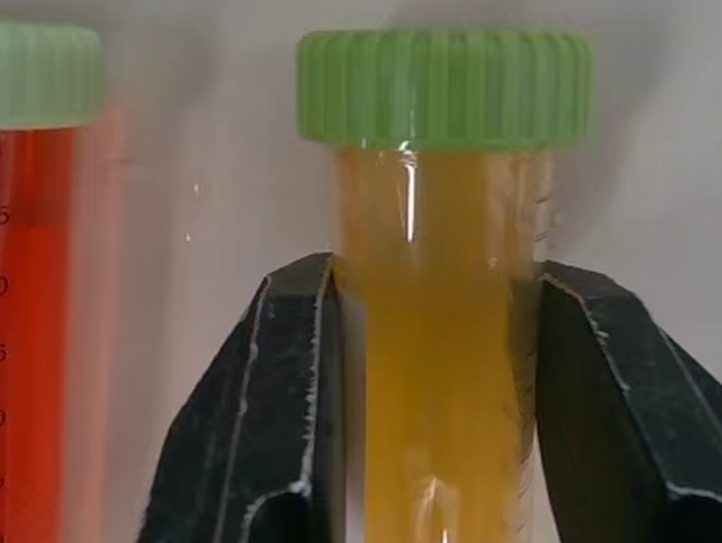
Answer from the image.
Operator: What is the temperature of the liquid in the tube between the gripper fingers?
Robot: I can't tell its temperature from a photo.
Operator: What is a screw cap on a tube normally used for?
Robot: It seals the tube so the contents don't spill out.
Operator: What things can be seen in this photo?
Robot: Two capped tubes, one with yellow-orange contents and one with red, and a pair of dark gripper fingers.
Operator: Give the depth of the surface at x=507, y=232 relative to the camera. (in centimeters)
Robot: 8.5 cm
Operator: Depth to the surface at x=686, y=174, please. (in centimeters)
Robot: 10.9 cm
Operator: From this vantage point, how far off is the yellow tube at pixel x=438, y=409? (in centimeters)
Robot: 8.9 cm
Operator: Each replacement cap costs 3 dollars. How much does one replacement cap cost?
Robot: 3 dollars
